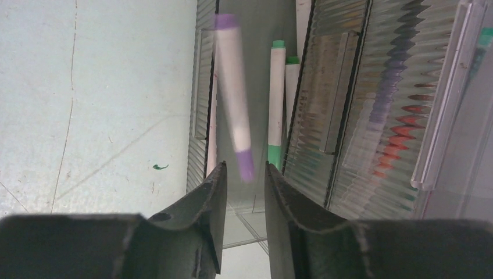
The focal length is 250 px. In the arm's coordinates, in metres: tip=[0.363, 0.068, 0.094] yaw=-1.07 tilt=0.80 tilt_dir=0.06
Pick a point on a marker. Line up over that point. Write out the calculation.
Marker: pixel (228, 34)
Spot straight below the gripper: (208, 142)
Gap right in the picture ~ 0.019 m
Gap up in the picture ~ 0.092 m
Picture right, in the arm's axes = (cos(yaw), sin(yaw)) = (cos(-1.07), sin(-1.07)) = (0.480, -0.877)
Picture up, in the arm's axes = (-sin(yaw), cos(yaw)) = (0.877, 0.480)
Move = gap right * picture right + gap up * picture up = 0.019 * (0.480, -0.877) + 0.092 * (0.877, 0.480) = (0.090, 0.027) m
Target = tip + move = (0.363, 0.068) + (0.090, 0.027) = (0.453, 0.095) m
Length of the move = sqrt(0.090**2 + 0.027**2) = 0.094 m
Lined up to begin with (within 0.02 m)? 0.094 >= 0.02, so no
